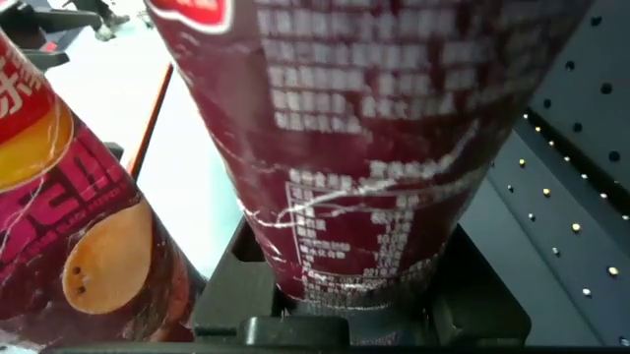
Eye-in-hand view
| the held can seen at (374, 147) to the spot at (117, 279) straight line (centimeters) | 13.5 |
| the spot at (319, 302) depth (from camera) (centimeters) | 7.5 |
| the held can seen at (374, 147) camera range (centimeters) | 4.3 |
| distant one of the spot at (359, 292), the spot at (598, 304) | spot at (598, 304) |
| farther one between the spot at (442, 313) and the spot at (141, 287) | spot at (141, 287) |
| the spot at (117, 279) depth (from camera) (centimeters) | 13.2 |
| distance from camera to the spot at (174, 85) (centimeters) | 40.0 |
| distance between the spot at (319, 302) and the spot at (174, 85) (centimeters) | 39.6 |
